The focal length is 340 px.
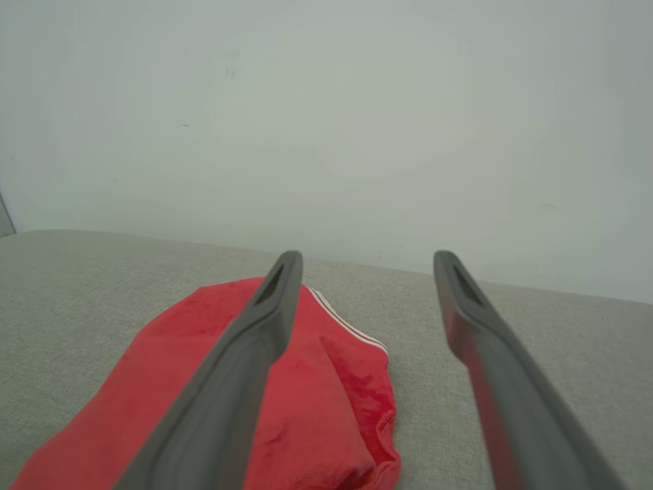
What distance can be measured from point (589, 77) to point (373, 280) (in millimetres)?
409

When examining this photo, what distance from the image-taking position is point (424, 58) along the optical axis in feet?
1.534

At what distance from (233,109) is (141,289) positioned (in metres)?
0.353

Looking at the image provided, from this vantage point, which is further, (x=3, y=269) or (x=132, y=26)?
(x=132, y=26)

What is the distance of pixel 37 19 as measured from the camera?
2.155 feet

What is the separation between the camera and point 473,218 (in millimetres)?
530

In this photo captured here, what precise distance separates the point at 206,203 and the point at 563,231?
0.653 metres

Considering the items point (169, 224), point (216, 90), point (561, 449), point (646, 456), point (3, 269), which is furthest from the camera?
point (169, 224)

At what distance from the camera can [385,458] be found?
196 mm

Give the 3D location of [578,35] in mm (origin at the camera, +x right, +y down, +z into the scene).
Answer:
(337, -282, 394)

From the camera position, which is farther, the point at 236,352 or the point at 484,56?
the point at 484,56

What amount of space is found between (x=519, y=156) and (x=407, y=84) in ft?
0.667

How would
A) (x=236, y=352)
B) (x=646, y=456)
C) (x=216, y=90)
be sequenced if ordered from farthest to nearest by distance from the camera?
(x=216, y=90), (x=646, y=456), (x=236, y=352)

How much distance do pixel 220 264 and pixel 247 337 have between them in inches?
15.89

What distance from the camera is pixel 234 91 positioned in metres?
0.583

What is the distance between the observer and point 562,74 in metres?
0.417

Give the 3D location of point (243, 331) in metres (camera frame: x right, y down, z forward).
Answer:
(-0.020, 0.021, 0.081)

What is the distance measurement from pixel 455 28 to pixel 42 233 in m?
0.750

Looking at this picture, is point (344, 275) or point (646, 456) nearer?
point (646, 456)

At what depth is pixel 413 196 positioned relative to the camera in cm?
54.9

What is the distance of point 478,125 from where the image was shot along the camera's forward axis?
1.565 ft

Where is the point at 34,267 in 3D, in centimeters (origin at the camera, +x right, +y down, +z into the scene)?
(-37.8, 3.0, 45.9)

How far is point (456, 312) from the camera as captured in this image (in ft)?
0.256
